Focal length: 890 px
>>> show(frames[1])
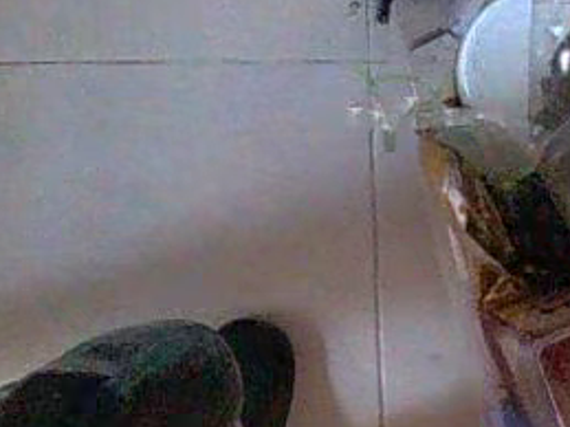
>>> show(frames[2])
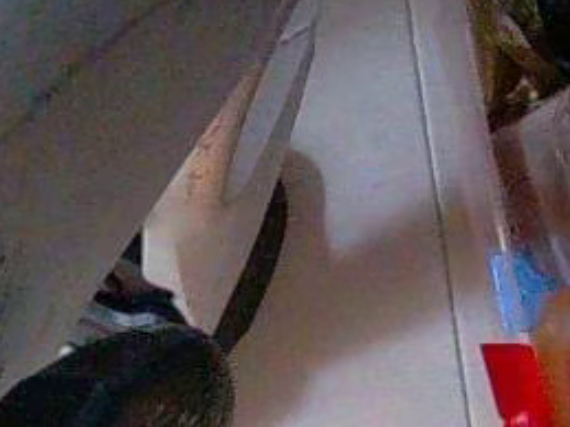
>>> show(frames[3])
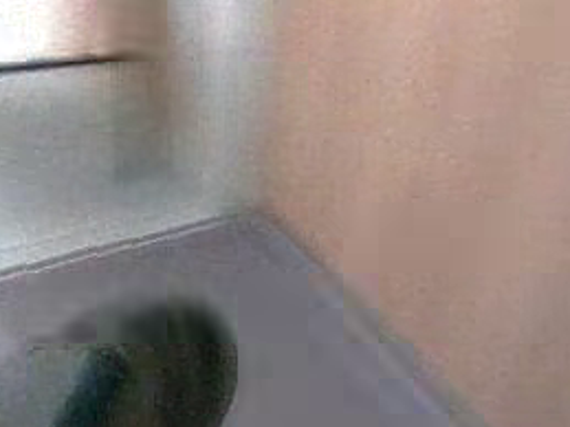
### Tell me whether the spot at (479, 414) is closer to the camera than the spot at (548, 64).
no

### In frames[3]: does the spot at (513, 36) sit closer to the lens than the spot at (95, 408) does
no

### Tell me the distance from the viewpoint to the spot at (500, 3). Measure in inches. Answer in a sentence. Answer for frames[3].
The spot at (500, 3) lies at roughly 33.9 in from the camera.

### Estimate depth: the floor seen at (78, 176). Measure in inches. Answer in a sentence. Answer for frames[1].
The camera depth at the floor seen at (78, 176) is 25.0 in.

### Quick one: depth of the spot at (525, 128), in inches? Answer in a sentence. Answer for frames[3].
The camera's distance to the spot at (525, 128) comes out to 34.1 in.

